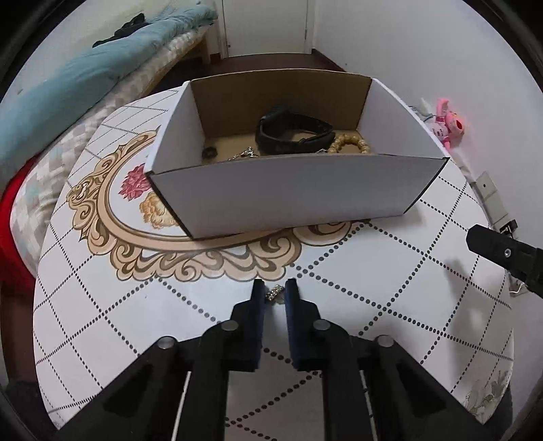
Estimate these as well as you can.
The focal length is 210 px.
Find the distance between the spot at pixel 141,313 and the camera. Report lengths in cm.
11.7 centimetres.
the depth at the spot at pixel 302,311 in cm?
9.1 centimetres.
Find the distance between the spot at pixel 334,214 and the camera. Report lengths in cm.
13.9 centimetres.
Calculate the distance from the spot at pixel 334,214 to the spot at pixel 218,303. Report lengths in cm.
9.7 centimetres.
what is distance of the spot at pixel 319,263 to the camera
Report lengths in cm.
13.6 centimetres.
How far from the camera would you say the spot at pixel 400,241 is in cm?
14.3 centimetres.
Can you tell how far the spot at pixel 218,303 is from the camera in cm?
12.4 centimetres.
